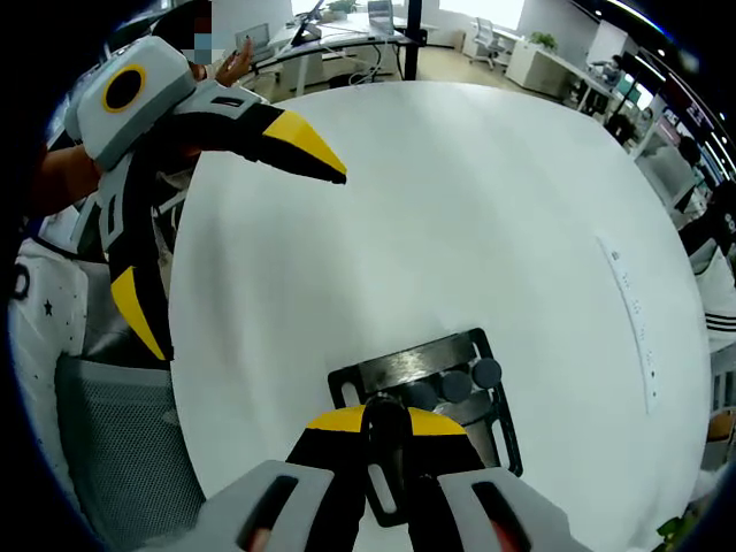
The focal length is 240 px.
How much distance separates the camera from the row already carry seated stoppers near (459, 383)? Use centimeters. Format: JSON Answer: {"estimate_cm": 12.9}
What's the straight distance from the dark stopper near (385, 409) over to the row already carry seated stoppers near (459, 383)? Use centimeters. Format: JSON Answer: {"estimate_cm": 4.6}
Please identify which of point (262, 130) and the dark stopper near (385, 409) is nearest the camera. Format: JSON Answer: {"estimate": "point (262, 130)"}
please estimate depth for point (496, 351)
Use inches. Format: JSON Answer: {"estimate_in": 7.8}
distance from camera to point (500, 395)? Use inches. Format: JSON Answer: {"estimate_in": 7.1}
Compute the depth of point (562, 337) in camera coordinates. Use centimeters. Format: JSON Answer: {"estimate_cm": 20.0}
